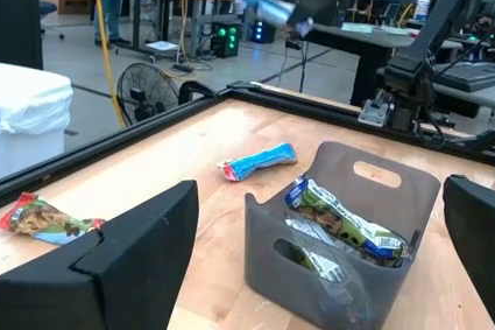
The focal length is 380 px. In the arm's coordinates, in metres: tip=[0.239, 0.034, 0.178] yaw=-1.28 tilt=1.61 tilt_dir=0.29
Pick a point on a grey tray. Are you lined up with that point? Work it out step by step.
Grey tray: at (348, 304)
Going straight down, the gripper lands: below the picture
Offset right in the picture ≈ 0.067 m
Offset up in the picture ≈ 0.128 m
Picture right, in the arm's axes = (cos(yaw), sin(yaw)) = (cos(-1.28), sin(-1.28)) = (0.287, -0.958)
Picture up, in the arm's axes = (-sin(yaw), cos(yaw)) = (0.958, 0.287)
Move = offset right * picture right + offset up * picture up = 0.067 * (0.287, -0.958) + 0.128 * (0.958, 0.287) = (0.142, -0.027) m
Target = tip + move = (0.239, 0.034) + (0.142, -0.027) = (0.381, 0.007) m
Distance to move = sqrt(0.142^2 + (-0.027)^2) = 0.145 m
Lined up (within 0.02 m)? 0.145 >= 0.02, so no
